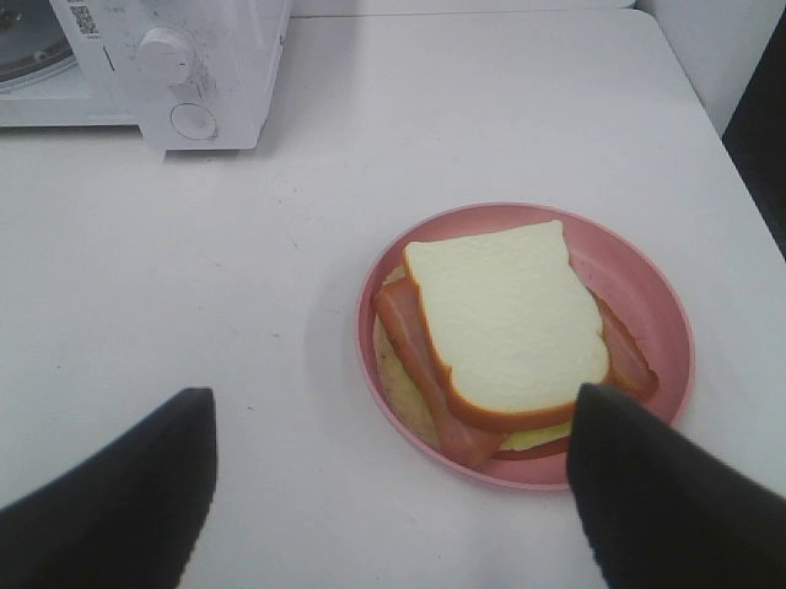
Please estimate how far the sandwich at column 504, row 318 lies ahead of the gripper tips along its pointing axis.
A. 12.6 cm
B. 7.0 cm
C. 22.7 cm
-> C.
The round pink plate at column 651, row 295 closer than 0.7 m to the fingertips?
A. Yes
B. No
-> A.
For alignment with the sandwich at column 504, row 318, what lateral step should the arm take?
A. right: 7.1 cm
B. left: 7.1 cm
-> A.
